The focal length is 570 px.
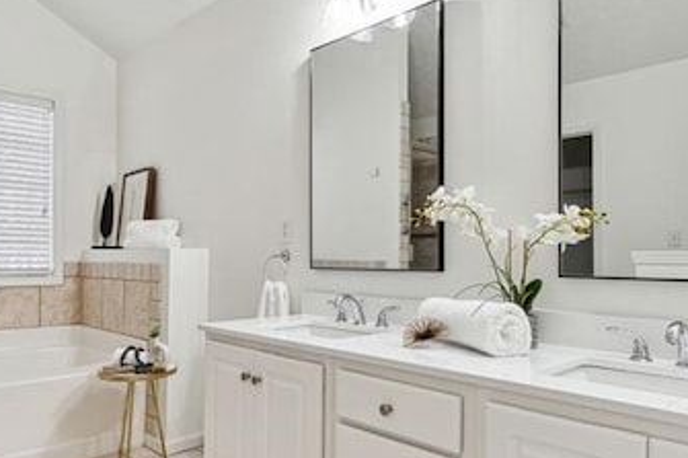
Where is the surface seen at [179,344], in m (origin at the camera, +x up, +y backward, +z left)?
(-0.65, -3.08, 0.93)

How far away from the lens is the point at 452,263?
2.17 metres

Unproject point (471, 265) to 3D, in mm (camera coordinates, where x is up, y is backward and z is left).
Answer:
(-141, -2106, -457)

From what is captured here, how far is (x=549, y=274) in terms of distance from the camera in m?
1.90

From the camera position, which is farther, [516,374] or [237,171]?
[237,171]

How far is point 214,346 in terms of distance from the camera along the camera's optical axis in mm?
2172

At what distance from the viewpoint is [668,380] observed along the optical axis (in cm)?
150

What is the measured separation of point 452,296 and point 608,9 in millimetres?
1054

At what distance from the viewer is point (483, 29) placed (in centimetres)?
212

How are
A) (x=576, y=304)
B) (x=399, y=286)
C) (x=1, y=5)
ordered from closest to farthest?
(x=576, y=304) → (x=399, y=286) → (x=1, y=5)

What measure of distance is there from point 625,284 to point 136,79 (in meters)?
3.41

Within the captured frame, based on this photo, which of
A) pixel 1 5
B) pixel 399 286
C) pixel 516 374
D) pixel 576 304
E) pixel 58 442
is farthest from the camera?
pixel 1 5

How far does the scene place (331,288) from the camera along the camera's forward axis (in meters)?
2.60

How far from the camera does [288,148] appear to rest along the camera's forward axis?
2852mm

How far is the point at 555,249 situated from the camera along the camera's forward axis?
6.19 ft

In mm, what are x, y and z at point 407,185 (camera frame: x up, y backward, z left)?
(168, -2322, -248)

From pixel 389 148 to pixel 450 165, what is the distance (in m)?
0.32

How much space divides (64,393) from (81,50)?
2.47 metres

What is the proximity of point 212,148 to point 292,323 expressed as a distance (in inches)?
53.7

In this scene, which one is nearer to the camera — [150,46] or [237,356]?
[237,356]

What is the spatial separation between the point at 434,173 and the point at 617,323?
84 cm

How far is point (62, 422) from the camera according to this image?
2821mm
